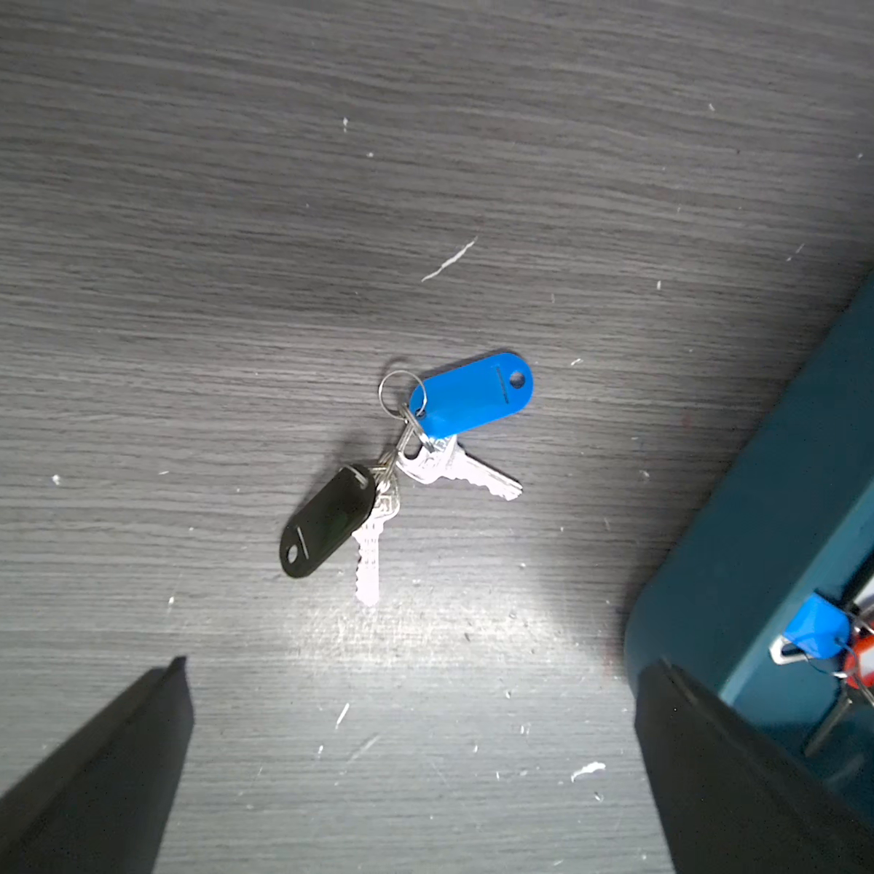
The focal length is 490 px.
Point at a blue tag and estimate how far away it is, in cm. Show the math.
Pixel: (476, 392)
Opposite edges: (420, 414), (531, 374)
Span in pixels = √((531 − 420)² + (414 − 374)²) = 118 px
True span ≈ 4.5 cm
Depth = focal length × true span / span in pixels = 490 × 4.5 / 118 = 18.7 cm
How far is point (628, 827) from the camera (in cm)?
22.2
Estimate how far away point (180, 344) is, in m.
0.174
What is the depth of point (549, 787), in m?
0.215
